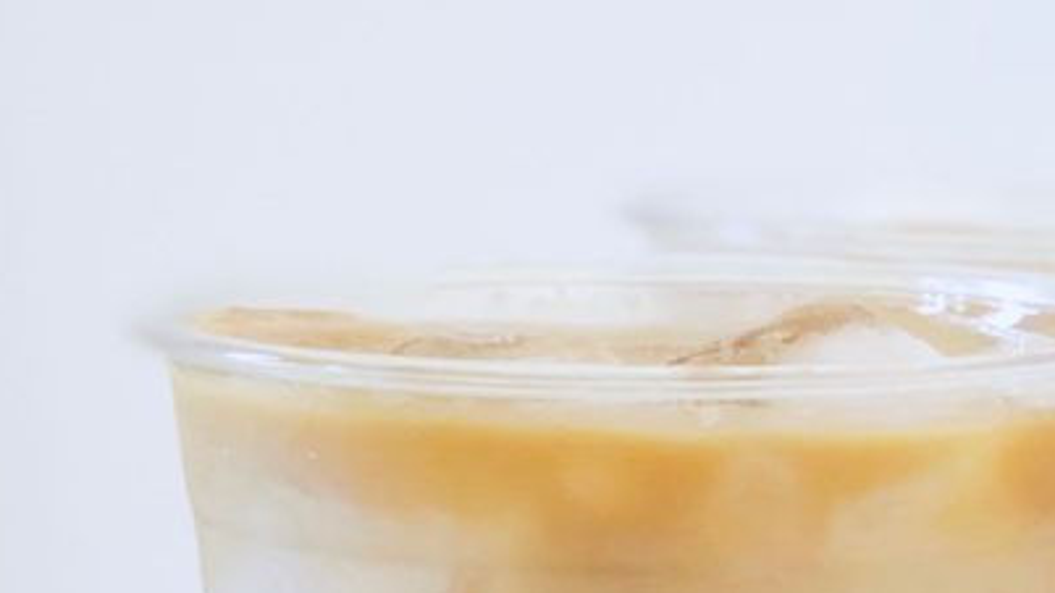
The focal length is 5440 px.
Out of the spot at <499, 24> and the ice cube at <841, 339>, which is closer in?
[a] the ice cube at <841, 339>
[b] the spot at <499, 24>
a
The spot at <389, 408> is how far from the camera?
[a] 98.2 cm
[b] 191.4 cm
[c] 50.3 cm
c
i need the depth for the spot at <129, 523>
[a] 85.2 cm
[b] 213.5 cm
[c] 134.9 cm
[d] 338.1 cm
a
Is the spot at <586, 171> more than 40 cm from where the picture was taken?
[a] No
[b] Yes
b
